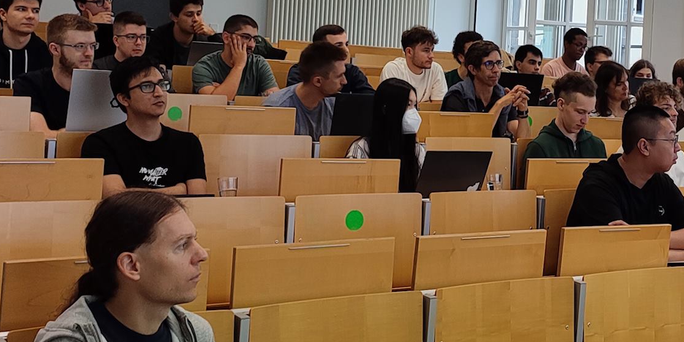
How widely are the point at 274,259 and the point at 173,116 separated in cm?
214

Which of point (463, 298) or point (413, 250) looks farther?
point (413, 250)

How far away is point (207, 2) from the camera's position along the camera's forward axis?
32.5ft

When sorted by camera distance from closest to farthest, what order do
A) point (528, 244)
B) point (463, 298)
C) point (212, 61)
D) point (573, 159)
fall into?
point (463, 298)
point (528, 244)
point (573, 159)
point (212, 61)

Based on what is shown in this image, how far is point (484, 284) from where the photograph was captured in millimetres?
2720

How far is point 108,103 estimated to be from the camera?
4.11 meters

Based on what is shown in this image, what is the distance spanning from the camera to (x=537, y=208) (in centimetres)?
392

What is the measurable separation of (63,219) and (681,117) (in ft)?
14.1

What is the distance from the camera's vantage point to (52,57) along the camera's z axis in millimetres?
4836

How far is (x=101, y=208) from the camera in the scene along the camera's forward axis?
6.73ft

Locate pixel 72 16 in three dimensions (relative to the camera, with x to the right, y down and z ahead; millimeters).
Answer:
(-1145, -654, 4462)

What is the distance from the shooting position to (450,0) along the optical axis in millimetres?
11468

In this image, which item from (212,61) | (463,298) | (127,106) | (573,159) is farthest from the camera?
(212,61)

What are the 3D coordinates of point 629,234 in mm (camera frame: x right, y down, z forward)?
(957, 210, 3350)

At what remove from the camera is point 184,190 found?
148 inches

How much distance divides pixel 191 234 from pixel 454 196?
1.79m

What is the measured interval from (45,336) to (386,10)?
9335 millimetres

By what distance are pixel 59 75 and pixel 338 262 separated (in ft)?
6.97

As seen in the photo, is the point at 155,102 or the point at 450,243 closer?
the point at 450,243

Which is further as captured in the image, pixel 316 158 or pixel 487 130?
pixel 487 130

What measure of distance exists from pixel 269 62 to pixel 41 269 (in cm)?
408

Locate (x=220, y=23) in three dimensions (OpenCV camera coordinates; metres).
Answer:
(-1.17, -1.41, 9.99)

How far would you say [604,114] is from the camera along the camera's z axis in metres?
6.09
